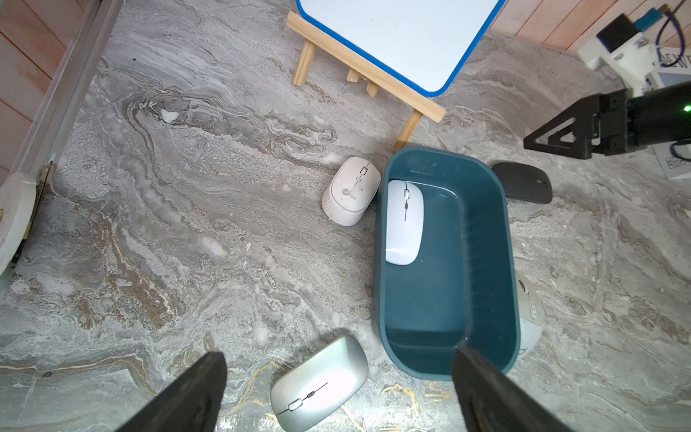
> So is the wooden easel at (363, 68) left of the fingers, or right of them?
right
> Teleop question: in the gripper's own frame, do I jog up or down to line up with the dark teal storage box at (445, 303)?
down
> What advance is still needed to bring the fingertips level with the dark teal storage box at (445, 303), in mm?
around 175 mm
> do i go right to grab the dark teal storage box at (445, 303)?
yes
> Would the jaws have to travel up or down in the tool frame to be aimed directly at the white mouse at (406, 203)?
down
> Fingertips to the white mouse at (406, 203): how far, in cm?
around 24.1 cm
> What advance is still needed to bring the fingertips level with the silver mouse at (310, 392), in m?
around 0.087 m
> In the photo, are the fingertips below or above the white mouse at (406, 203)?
below
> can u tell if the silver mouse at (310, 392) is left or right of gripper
left
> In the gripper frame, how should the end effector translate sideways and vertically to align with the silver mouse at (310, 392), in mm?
left by 31 mm; down by 178 mm
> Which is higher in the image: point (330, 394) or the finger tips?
the finger tips
